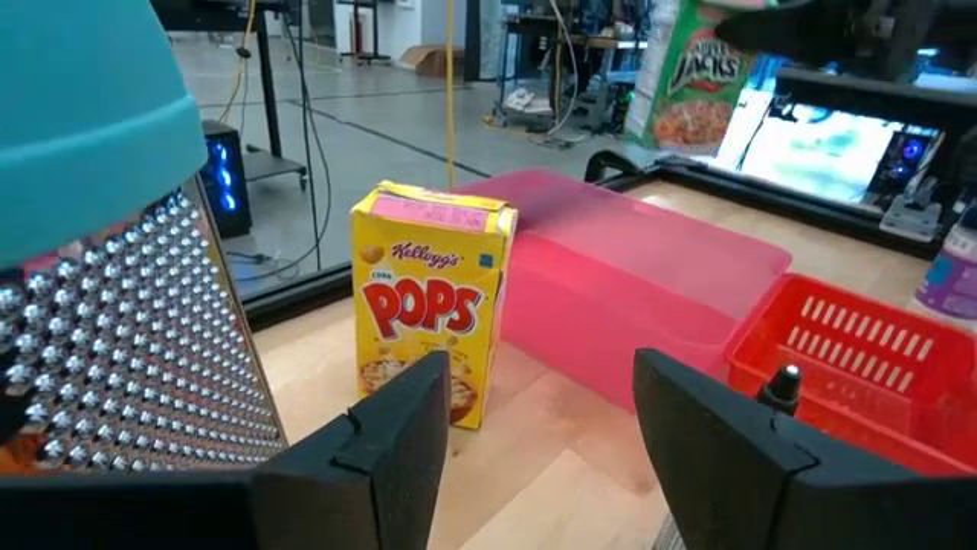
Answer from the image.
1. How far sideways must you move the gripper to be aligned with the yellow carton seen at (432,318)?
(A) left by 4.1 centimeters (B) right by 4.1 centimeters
(A)
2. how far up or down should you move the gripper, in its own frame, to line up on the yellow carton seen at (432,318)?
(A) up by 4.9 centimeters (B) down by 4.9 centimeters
(B)
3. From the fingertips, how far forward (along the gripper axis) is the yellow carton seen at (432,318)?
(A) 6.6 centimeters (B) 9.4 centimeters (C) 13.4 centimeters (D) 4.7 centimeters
(C)
